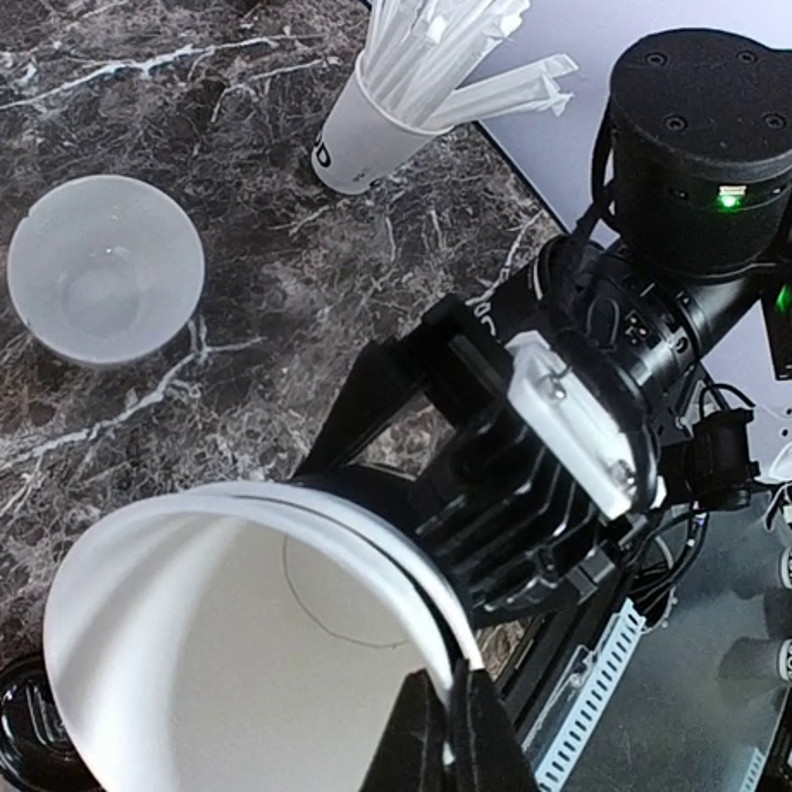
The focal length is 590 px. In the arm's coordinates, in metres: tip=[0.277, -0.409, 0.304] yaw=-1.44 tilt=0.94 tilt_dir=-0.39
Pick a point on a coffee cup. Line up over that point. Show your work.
Coffee cup: at (245, 656)
Going straight down, the gripper lands at: (353, 670)
Offset right in the image: about -0.021 m
Offset up in the image: about 0.002 m
Image right, in the arm's axes = (cos(yaw), sin(yaw)) = (cos(-1.44), sin(-1.44)) = (0.130, -0.991)
Image up, in the arm's axes = (-sin(yaw), cos(yaw)) = (0.991, 0.130)
Move = offset right * image right + offset up * image up = -0.021 * (0.130, -0.991) + 0.002 * (0.991, 0.130) = (-0.001, 0.021) m
Goal = tip + move = (0.277, -0.409) + (-0.001, 0.021) = (0.276, -0.388) m
Length of the move = sqrt((-0.001)^2 + 0.021^2) = 0.021 m
Already lined up (within 0.02 m)? 0.021 >= 0.02, so no
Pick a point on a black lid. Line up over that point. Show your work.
Black lid: at (19, 742)
Going straight down, the gripper lands at: (353, 670)
Offset right in the image: about -0.098 m
Offset up in the image: about -0.083 m
Image right, in the arm's axes = (cos(yaw), sin(yaw)) = (cos(-1.44), sin(-1.44)) = (0.130, -0.991)
Image up, in the arm's axes = (-sin(yaw), cos(yaw)) = (0.991, 0.130)
Move = offset right * image right + offset up * image up = -0.098 * (0.130, -0.991) + (-0.083) * (0.991, 0.130) = (-0.095, 0.086) m
Goal = tip + move = (0.277, -0.409) + (-0.095, 0.086) = (0.182, -0.323) m
Length of the move = sqrt((-0.095)^2 + 0.086^2) = 0.128 m
Already lined up (within 0.02 m)? 0.128 >= 0.02, so no
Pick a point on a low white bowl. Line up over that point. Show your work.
Low white bowl: at (107, 267)
Going straight down, the gripper lands at: (353, 670)
Offset right in the image: about -0.076 m
Offset up in the image: about 0.206 m
Image right, in the arm's axes = (cos(yaw), sin(yaw)) = (cos(-1.44), sin(-1.44)) = (0.130, -0.991)
Image up, in the arm's axes = (-sin(yaw), cos(yaw)) = (0.991, 0.130)
Move = offset right * image right + offset up * image up = -0.076 * (0.130, -0.991) + 0.206 * (0.991, 0.130) = (0.194, 0.102) m
Goal = tip + move = (0.277, -0.409) + (0.194, 0.102) = (0.471, -0.307) m
Length of the move = sqrt(0.194^2 + 0.102^2) = 0.219 m
Already lined up (within 0.02 m)? 0.219 >= 0.02, so no
